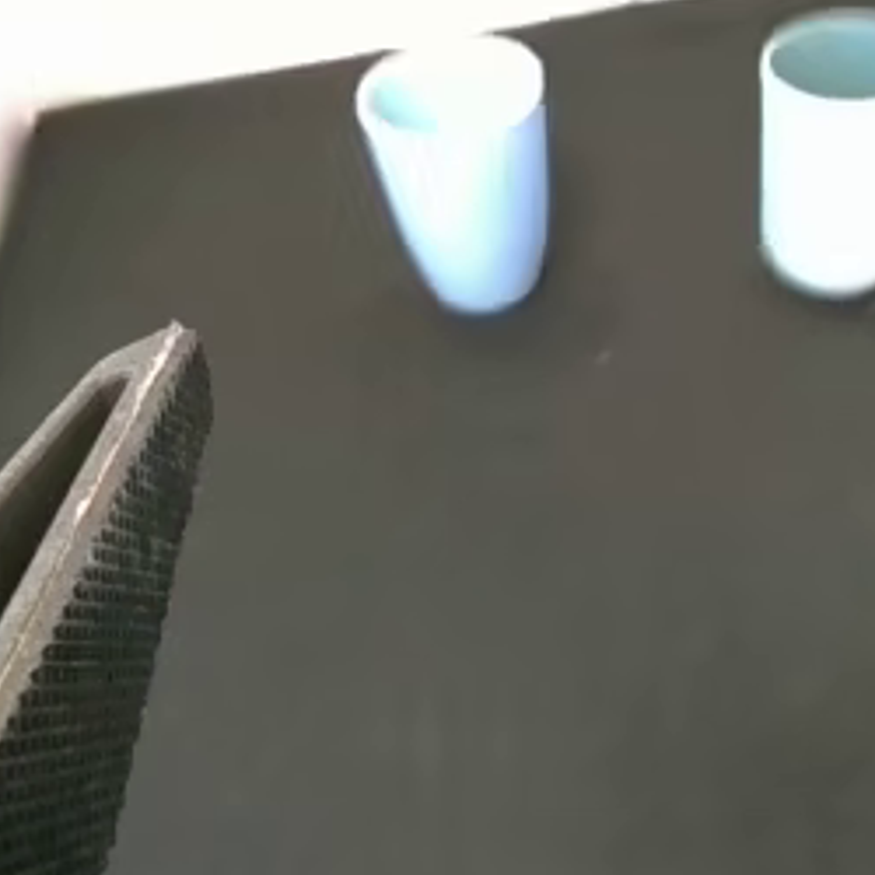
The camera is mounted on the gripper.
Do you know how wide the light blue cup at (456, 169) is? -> 2.8in.
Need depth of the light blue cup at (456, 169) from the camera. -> 17.7in.
